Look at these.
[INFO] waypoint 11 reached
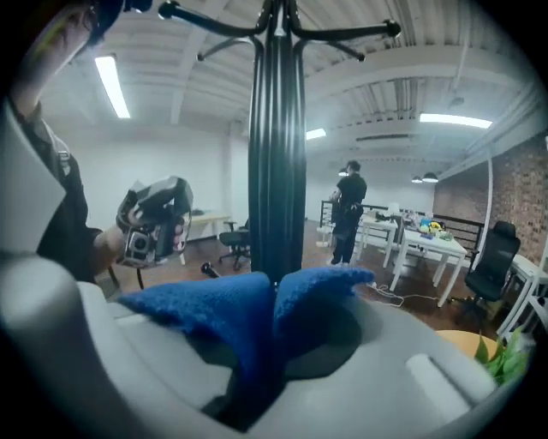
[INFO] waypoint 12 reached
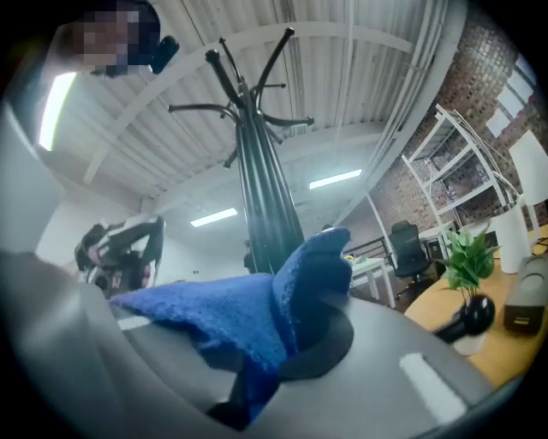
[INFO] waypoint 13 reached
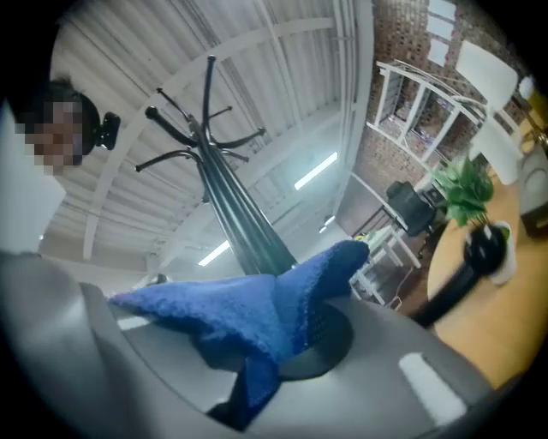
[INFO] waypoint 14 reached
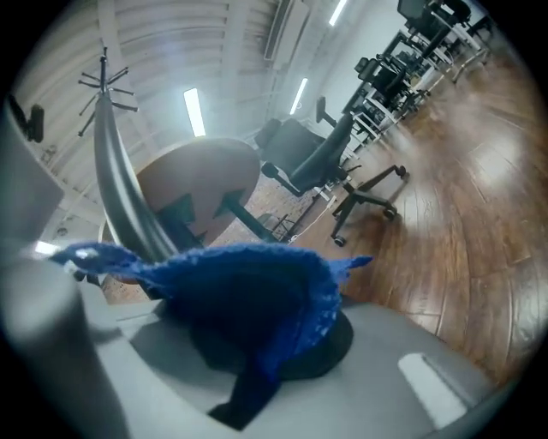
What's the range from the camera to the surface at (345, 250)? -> It's roughly 0.73 m from the lens.
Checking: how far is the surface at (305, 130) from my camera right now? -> It's about 1.05 m away.
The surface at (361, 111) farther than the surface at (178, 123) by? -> 1.25 m, approximately.
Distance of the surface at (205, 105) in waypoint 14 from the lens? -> That's 1.89 m.
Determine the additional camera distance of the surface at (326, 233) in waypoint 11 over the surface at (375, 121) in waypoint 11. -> Estimated 1.41 m.
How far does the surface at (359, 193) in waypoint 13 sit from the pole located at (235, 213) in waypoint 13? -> About 4.88 m apart.
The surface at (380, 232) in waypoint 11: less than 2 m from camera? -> no
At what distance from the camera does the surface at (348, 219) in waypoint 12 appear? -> About 5.27 m.
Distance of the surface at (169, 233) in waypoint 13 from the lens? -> About 2.27 m from the camera.
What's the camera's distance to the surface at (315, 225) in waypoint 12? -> It's roughly 5.79 m from the lens.
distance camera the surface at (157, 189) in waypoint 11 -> Roughly 0.13 m from the viewpoint.
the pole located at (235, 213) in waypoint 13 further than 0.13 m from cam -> yes
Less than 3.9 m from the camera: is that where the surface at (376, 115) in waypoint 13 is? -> yes
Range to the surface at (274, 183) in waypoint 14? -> Approximately 3.42 m.
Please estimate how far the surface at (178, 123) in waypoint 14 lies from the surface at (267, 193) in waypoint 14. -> Straight line: 2.49 m.
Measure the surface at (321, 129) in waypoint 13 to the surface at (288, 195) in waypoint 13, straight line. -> Somewhere around 2.09 m.
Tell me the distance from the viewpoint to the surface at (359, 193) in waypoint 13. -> It's 4.01 m away.
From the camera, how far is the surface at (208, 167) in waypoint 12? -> Its depth is about 2.21 m.
